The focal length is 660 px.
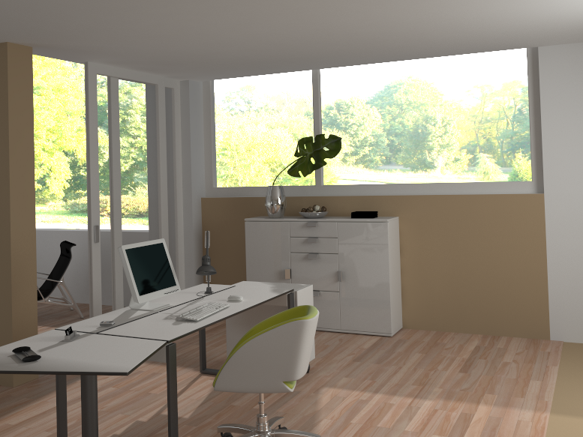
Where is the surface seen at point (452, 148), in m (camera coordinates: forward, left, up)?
(6.39, -1.55, 0.68)

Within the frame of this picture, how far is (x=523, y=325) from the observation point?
6.16 metres

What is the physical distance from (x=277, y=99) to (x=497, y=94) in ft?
7.53

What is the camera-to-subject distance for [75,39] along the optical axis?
4888 mm

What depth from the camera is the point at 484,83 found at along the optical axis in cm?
622

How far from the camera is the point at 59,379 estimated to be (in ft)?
12.8

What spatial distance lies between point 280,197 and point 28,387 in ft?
9.59

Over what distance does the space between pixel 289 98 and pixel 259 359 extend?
4075mm

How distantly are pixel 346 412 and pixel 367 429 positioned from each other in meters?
0.30

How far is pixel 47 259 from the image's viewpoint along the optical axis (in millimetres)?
8525

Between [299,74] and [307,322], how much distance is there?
4.06 metres

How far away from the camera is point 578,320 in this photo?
597 centimetres

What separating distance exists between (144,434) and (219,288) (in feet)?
4.23

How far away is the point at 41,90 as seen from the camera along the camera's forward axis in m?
14.2

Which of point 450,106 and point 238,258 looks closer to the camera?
point 450,106

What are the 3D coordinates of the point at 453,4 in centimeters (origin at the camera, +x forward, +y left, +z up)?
(423, -106, 140)

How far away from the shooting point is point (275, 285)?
528 cm

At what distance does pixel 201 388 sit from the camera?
4.96 m

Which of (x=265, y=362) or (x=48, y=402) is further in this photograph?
(x=48, y=402)

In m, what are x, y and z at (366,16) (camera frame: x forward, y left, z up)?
(4.49, -0.52, 1.40)

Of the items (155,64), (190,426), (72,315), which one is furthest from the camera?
(72,315)

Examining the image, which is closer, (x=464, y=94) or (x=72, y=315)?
(x=464, y=94)

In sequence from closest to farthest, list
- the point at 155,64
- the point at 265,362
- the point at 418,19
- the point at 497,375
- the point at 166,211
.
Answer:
the point at 265,362 < the point at 418,19 < the point at 497,375 < the point at 155,64 < the point at 166,211
